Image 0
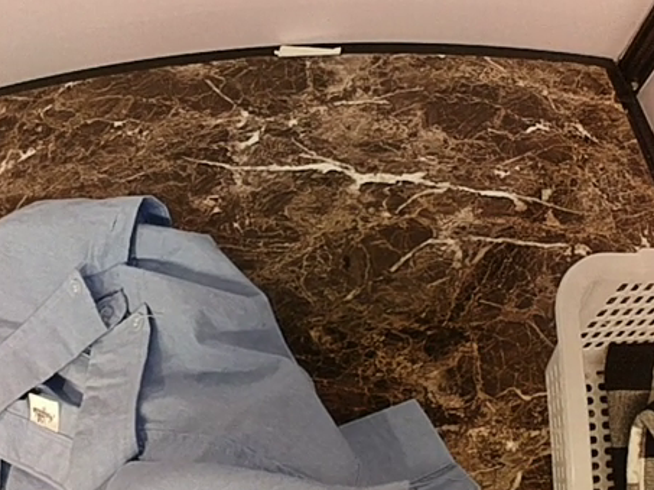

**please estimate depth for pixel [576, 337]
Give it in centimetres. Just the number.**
22.2

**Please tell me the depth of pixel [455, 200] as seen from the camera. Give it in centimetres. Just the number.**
37.8

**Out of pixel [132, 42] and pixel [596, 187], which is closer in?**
pixel [596, 187]

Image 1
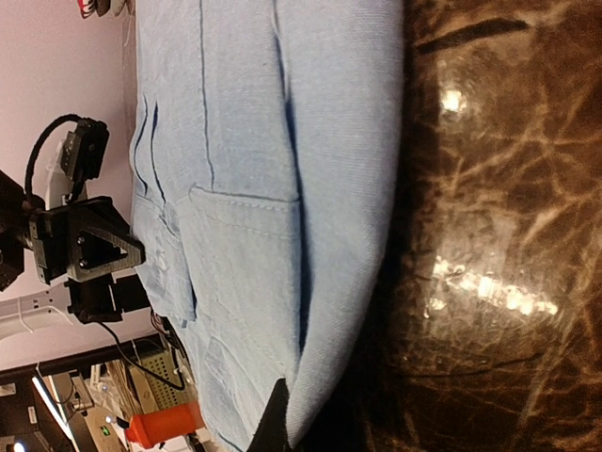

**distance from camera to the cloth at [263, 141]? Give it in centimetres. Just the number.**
7.2

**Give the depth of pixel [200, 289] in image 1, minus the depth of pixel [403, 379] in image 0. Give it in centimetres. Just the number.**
-16.5

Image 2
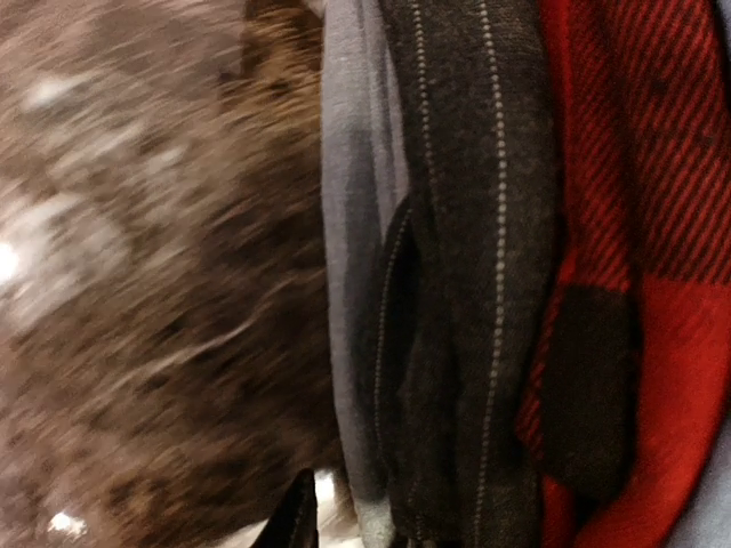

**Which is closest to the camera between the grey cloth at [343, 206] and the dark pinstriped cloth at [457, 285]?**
dark pinstriped cloth

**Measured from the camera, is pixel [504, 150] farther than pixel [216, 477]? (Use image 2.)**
nope

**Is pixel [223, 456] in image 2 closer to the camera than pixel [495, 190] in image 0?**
yep

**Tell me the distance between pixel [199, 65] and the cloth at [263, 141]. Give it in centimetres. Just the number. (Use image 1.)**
5.1

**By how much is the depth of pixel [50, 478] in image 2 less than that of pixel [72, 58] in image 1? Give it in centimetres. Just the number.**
45.5

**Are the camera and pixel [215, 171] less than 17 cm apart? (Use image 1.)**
yep

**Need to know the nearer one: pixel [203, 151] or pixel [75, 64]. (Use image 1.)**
pixel [203, 151]

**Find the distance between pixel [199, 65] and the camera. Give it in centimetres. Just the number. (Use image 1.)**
9.9

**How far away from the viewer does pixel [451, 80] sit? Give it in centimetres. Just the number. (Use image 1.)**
3.8

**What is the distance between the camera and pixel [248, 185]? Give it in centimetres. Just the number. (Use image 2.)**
8.3

